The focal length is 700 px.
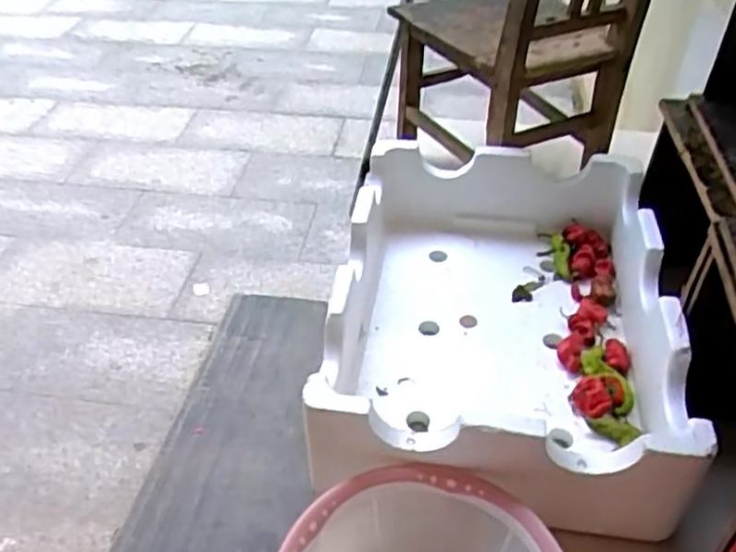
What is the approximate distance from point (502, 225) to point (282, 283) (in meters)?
0.95

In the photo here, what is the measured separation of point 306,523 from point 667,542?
416mm

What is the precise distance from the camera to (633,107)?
76.20 inches

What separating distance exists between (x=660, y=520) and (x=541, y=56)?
792 millimetres

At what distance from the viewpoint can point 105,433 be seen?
5.176ft

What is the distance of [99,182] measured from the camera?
2.43 m

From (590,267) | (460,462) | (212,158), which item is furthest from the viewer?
(212,158)

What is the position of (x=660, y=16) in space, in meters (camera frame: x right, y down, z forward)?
(0.720, -0.639, 1.732)

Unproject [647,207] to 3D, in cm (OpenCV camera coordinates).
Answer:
(42.8, -10.6, 107.8)

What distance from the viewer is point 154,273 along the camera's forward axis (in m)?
2.07

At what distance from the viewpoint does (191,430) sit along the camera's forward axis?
157.5 centimetres

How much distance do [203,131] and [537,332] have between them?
1.97 meters

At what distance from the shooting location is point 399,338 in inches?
40.82

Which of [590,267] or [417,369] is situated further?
[590,267]

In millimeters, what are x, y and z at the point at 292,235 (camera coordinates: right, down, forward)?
(-243, -129, 2237)

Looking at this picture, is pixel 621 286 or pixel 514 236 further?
pixel 514 236

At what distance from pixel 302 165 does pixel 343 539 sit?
2.01 metres

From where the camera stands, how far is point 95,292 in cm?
196.4

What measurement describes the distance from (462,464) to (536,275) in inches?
18.79

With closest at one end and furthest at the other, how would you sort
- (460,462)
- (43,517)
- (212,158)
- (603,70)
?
(460,462) < (603,70) < (43,517) < (212,158)

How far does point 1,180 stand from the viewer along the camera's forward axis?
2.46 meters

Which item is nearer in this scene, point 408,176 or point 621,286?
point 621,286

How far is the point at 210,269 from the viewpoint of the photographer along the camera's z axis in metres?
2.09
